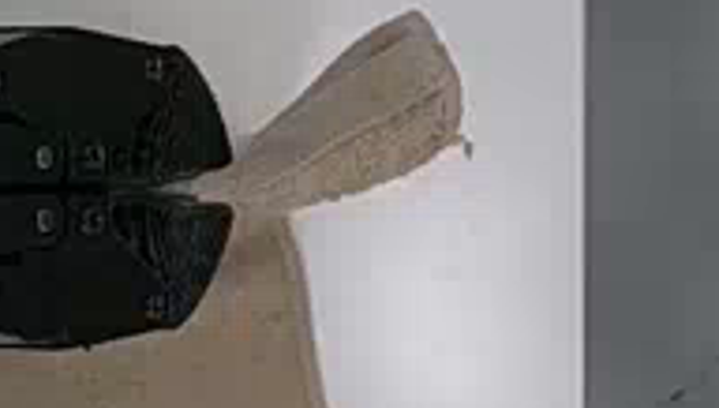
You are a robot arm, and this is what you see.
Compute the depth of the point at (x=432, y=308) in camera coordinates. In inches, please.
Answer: 19.2 in
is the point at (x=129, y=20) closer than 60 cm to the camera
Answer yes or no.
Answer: yes
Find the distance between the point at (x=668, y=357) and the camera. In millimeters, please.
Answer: 2094 mm
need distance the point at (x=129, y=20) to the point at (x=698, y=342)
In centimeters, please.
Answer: 214.1 cm
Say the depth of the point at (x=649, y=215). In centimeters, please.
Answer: 189.3 cm
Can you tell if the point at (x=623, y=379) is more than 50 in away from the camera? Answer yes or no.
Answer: yes
